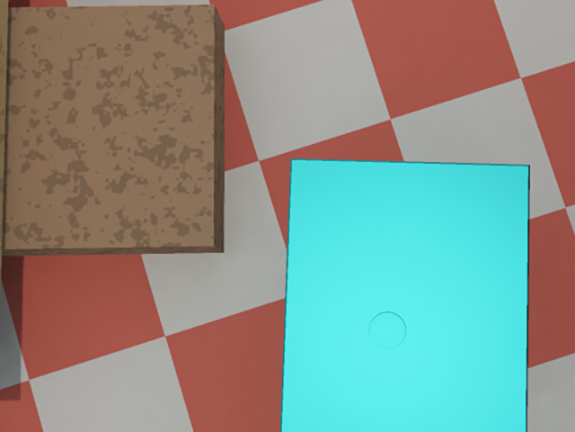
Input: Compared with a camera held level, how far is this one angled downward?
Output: Approximately 81°
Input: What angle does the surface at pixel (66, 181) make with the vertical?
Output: Approximately 90°
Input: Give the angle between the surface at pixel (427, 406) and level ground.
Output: Approximately 0°
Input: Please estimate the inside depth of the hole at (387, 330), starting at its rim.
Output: Approximately 6 millimetres
